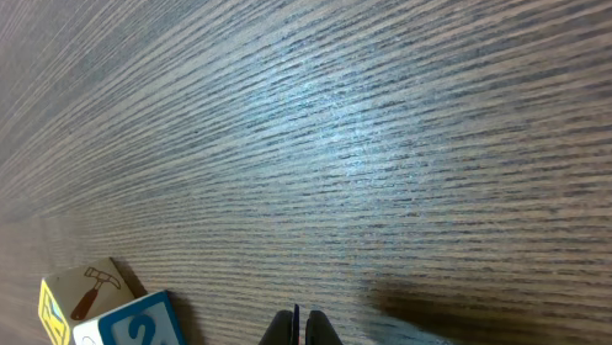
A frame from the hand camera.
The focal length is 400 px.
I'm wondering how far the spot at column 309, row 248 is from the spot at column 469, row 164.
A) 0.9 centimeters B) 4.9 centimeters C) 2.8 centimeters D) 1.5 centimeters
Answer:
B) 4.9 centimeters
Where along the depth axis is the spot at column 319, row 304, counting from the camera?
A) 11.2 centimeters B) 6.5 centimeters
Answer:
A) 11.2 centimeters
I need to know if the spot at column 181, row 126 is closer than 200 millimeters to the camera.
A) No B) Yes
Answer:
B) Yes
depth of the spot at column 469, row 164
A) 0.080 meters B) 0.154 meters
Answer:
A) 0.080 meters
